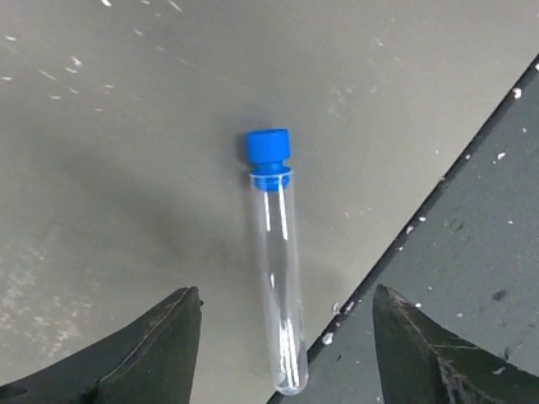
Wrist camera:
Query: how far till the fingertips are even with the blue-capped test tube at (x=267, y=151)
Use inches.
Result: 1.2 inches.
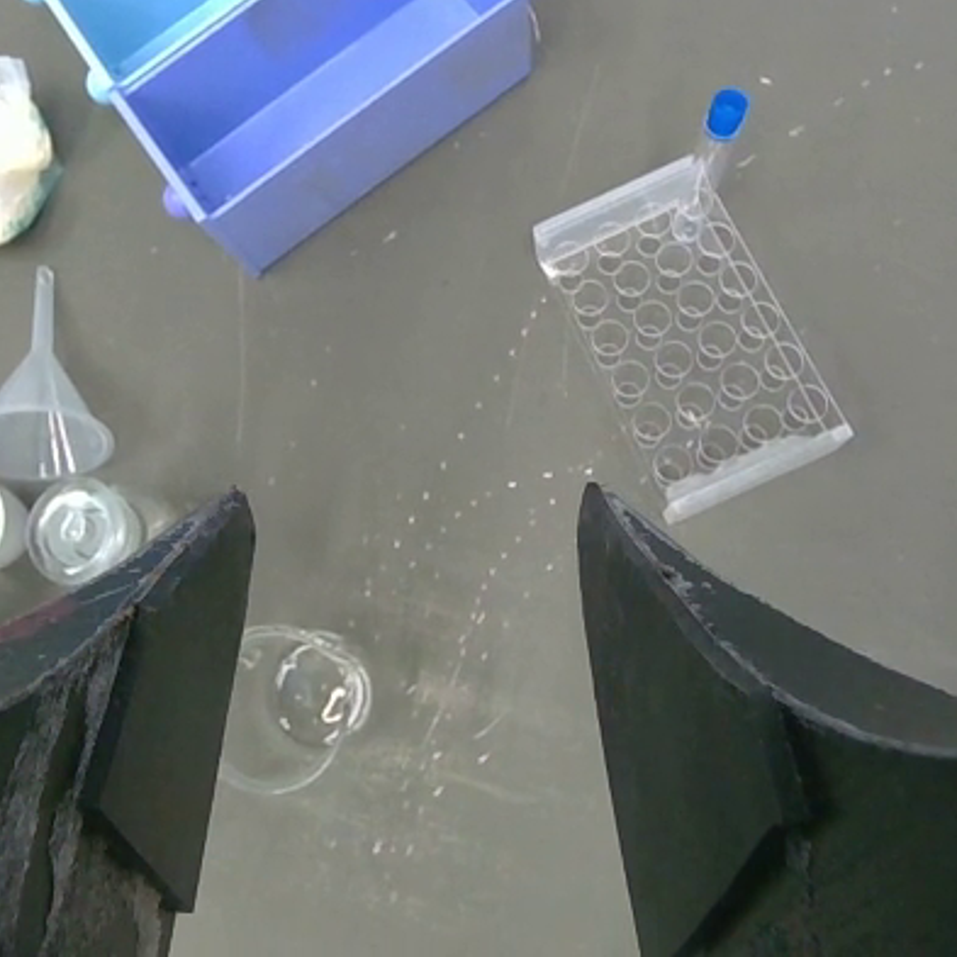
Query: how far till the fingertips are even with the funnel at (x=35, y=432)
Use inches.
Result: 7.0 inches.
